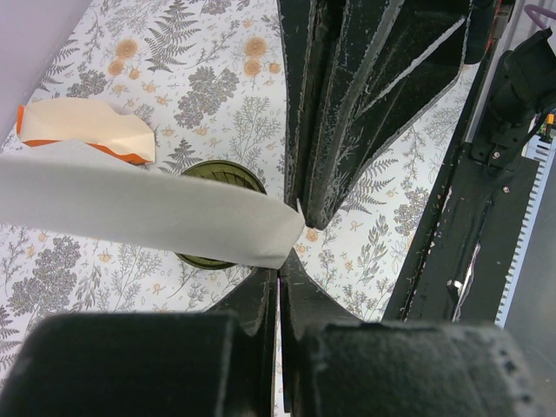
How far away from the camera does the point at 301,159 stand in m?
0.109

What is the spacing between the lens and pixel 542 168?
511 millimetres

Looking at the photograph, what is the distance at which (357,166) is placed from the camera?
0.116m

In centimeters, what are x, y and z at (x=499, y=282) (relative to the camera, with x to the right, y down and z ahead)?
(30.7, 10.4, 47.9)

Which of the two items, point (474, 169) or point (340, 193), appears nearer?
point (340, 193)

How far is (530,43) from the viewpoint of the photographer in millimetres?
412

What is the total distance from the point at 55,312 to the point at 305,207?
572 millimetres

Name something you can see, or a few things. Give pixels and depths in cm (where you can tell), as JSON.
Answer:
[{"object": "white filter", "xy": [130, 208]}, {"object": "dripper", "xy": [213, 174]}, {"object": "pack", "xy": [82, 130], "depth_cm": 48.2}]

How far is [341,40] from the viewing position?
9.1cm

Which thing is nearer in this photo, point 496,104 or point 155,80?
point 496,104

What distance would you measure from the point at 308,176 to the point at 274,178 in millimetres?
435

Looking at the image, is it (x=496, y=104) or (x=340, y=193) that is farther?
(x=496, y=104)

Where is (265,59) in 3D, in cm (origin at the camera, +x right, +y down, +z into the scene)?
(-3.1, -26.1, 59.0)

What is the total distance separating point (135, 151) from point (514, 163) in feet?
1.931

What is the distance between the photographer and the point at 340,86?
9.5cm

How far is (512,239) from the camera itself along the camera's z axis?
0.491 meters

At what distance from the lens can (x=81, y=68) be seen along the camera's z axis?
61.6 centimetres
